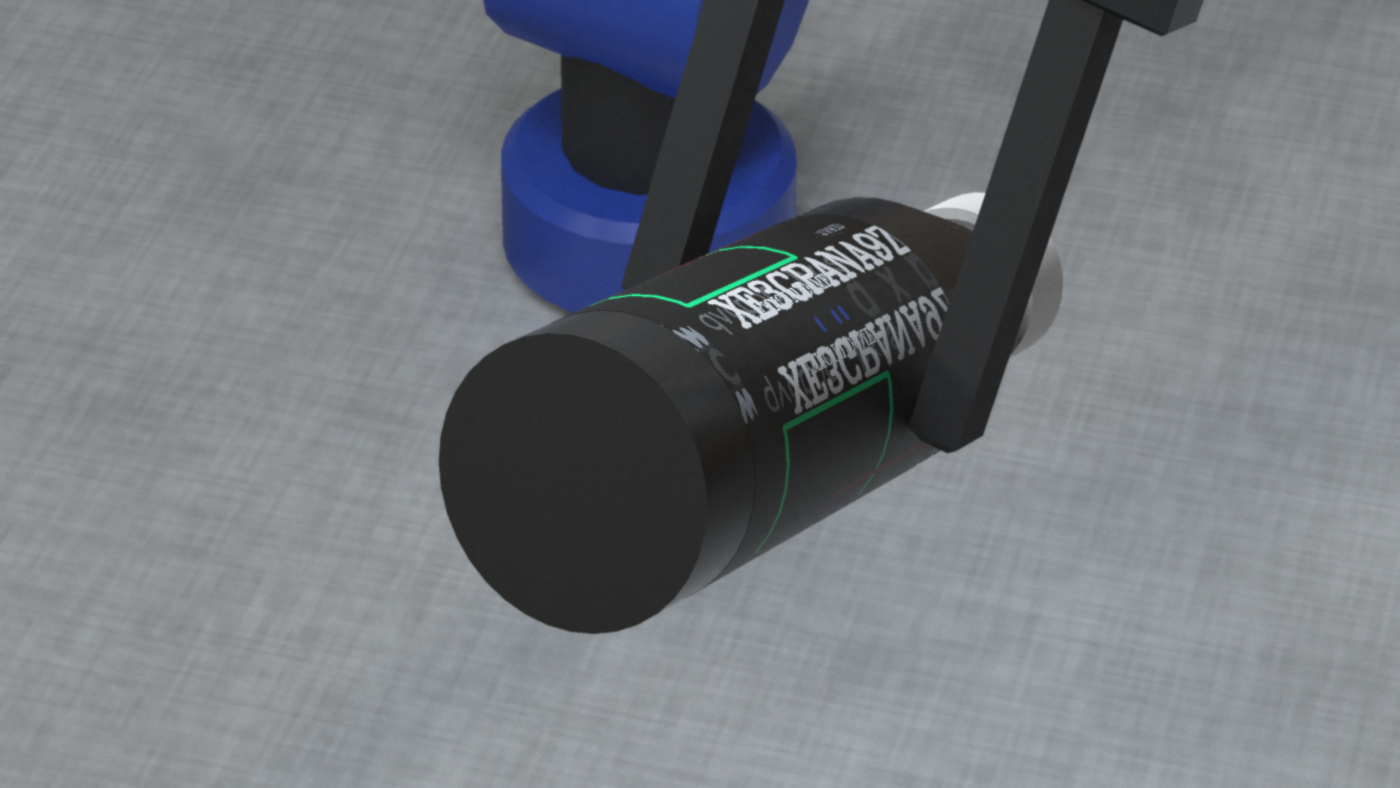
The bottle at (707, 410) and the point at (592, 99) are 0.511 m apart.
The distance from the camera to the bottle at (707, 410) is 0.630 m.
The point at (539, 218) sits 1.146 m from the camera.
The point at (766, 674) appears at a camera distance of 1.050 m.
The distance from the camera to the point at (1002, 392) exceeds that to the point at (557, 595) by 0.495 m.
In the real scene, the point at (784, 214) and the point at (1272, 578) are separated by 0.174 m, point to point.
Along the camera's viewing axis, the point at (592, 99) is 1.134 m out.
